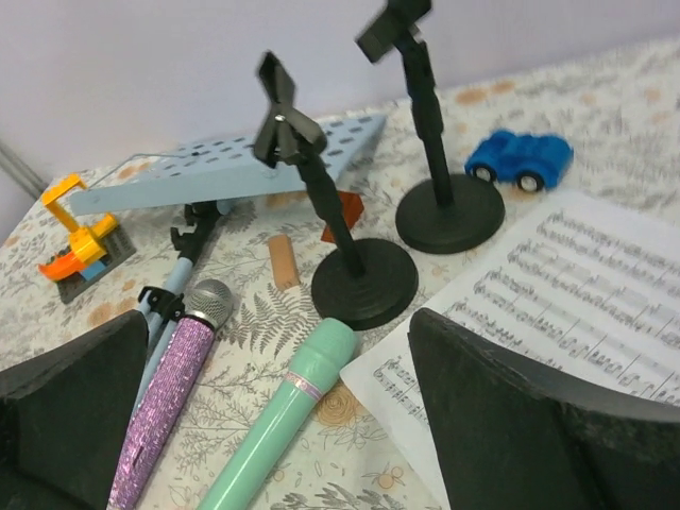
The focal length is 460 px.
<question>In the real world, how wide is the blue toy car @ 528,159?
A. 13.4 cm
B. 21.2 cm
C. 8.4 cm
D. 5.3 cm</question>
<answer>D. 5.3 cm</answer>
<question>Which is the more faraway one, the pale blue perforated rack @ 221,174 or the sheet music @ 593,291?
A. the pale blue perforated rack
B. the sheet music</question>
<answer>A. the pale blue perforated rack</answer>
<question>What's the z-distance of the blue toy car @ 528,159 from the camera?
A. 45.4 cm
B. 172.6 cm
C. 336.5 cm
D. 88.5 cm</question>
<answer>A. 45.4 cm</answer>
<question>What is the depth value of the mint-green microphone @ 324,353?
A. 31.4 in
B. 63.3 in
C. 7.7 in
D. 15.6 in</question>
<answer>D. 15.6 in</answer>
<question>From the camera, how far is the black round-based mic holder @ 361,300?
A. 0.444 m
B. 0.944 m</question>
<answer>A. 0.444 m</answer>
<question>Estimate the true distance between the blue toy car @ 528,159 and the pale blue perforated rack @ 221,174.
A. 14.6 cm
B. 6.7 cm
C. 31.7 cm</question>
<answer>C. 31.7 cm</answer>
